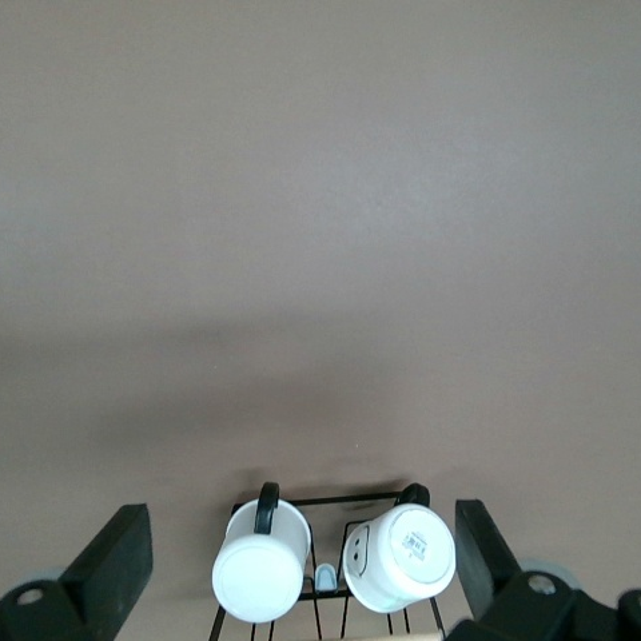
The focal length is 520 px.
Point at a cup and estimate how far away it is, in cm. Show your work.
Location: (259, 568)
Opposite edges: (225, 540), (303, 568)
Apparent size = sqrt((303 - 225)^2 + (568 - 540)^2) = 83 px
True size ≈ 8.1 cm
Depth = focal length * true size / apparent size = 520 * 8.1 / 83 = 50.7 cm
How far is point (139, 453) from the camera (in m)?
0.625
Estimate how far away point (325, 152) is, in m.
0.570
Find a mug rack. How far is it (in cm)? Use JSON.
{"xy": [413, 494], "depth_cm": 56.8}
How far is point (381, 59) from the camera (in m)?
0.555
